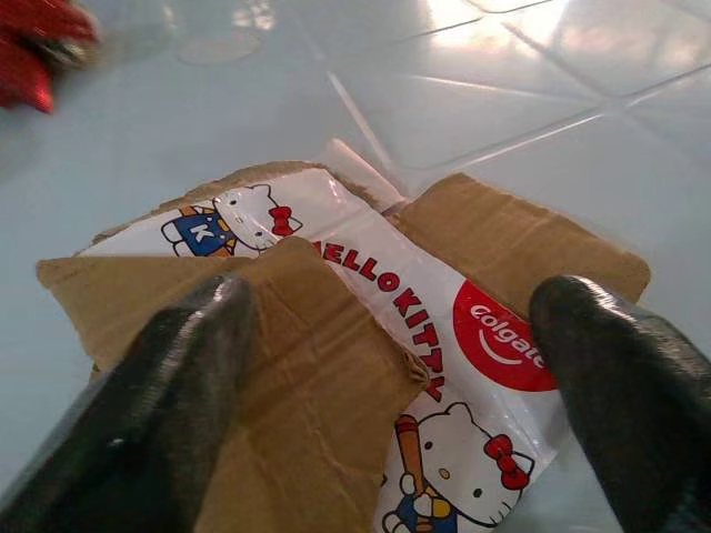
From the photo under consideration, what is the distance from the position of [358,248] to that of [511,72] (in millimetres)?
152

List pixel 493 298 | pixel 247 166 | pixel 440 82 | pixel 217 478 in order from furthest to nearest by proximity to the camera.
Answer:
pixel 440 82, pixel 247 166, pixel 493 298, pixel 217 478

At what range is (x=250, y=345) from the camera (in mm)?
100

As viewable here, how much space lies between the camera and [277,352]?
10.3 cm

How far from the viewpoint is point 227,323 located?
86 millimetres

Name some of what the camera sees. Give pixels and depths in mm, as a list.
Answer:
- flattened toothpaste carton (367,321): 111 mm
- red wrapper (32,50): 221 mm

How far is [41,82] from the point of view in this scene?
0.216 m

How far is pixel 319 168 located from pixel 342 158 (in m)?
0.035

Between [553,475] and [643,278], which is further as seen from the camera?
[643,278]

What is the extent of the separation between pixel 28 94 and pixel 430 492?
0.242 meters

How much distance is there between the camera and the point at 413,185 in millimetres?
166

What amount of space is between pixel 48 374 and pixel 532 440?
119 millimetres

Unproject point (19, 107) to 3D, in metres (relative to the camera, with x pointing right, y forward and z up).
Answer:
(-0.167, 0.223, 0.077)

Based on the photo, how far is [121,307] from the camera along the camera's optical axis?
112mm

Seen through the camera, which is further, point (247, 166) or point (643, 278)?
point (247, 166)

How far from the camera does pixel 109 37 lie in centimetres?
27.9

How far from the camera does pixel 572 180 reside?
163 mm

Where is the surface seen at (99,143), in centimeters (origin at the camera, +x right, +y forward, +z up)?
(-11.4, 19.8, 5.2)
